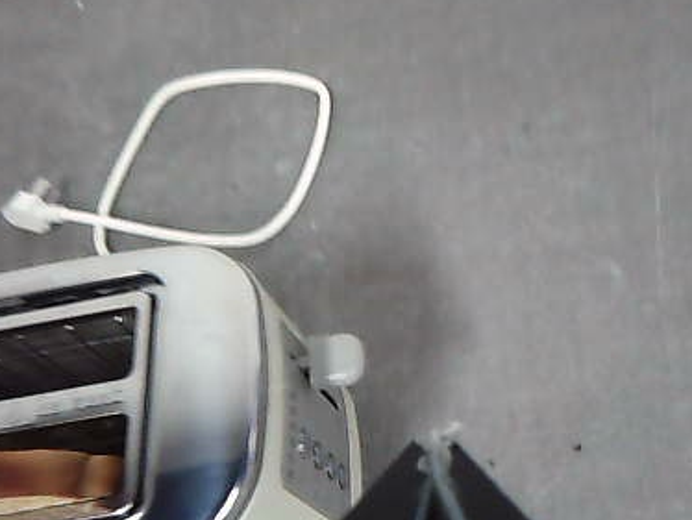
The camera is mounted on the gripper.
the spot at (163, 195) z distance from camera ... 66.6 centimetres.
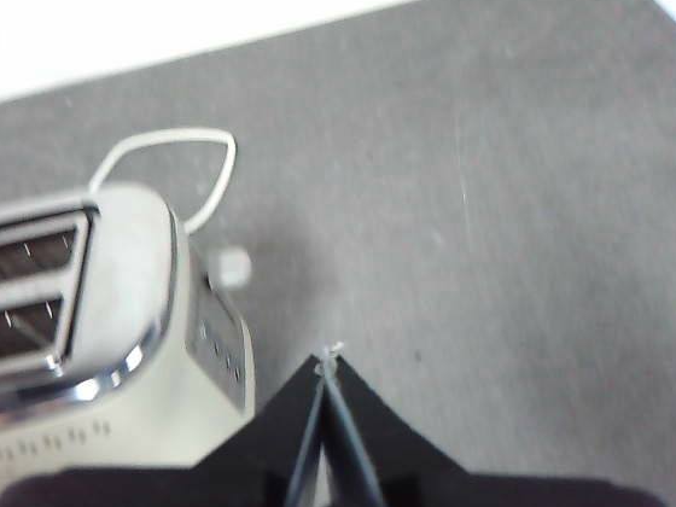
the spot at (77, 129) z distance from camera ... 69.5 centimetres.
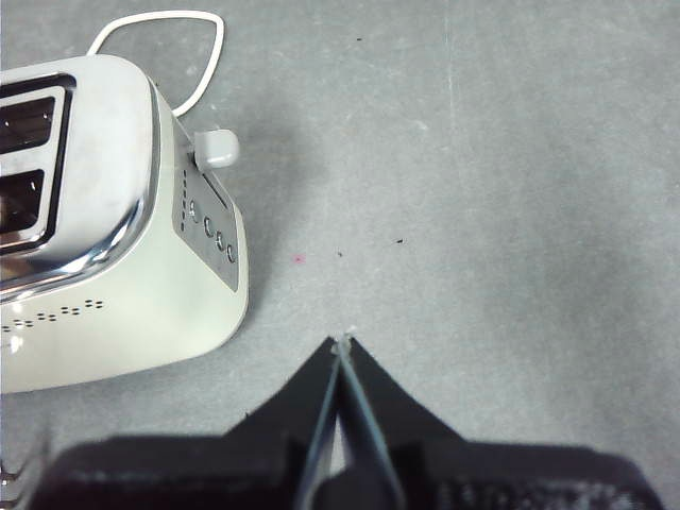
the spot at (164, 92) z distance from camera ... 51.8 centimetres.
